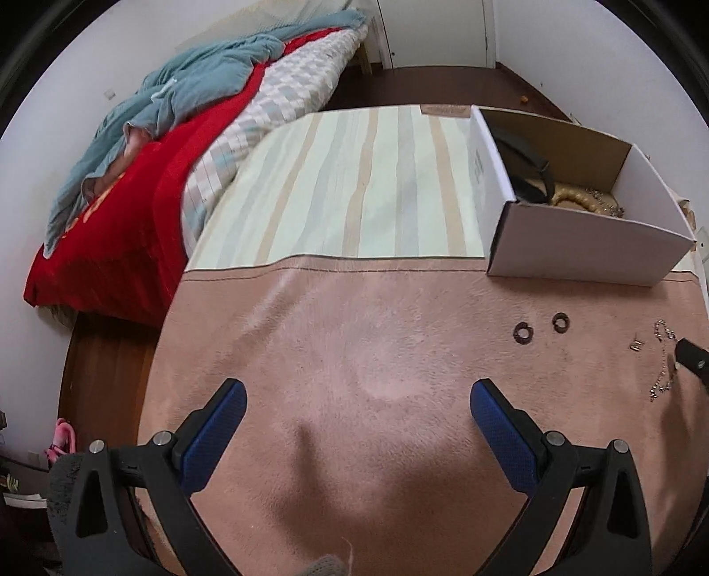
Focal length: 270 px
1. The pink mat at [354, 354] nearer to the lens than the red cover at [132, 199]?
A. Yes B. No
A. Yes
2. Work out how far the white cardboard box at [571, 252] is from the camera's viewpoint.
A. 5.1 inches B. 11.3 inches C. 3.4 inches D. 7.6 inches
A. 5.1 inches
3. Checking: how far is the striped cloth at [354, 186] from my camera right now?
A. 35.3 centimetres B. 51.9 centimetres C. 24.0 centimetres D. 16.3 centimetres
C. 24.0 centimetres
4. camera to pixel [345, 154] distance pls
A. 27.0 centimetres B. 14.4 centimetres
A. 27.0 centimetres
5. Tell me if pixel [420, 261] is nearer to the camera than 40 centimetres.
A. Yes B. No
A. Yes
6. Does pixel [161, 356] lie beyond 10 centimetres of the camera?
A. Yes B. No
A. Yes
